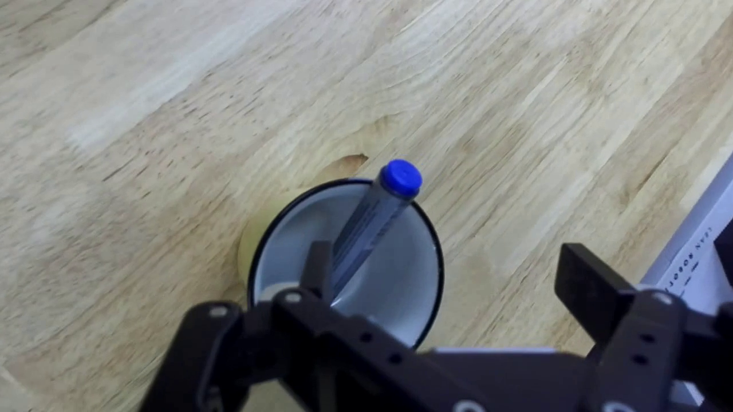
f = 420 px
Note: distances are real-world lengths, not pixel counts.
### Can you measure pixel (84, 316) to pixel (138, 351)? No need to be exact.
Approximately 0.03m

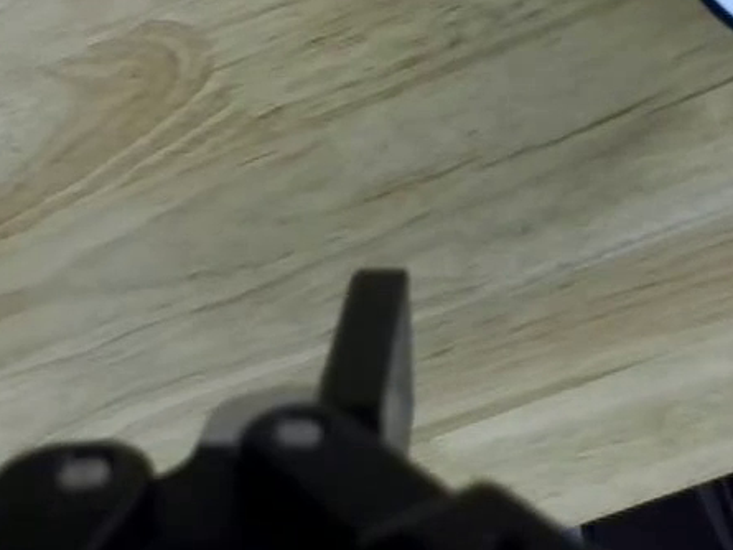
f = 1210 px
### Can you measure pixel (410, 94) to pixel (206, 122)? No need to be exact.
Approximately 0.07m

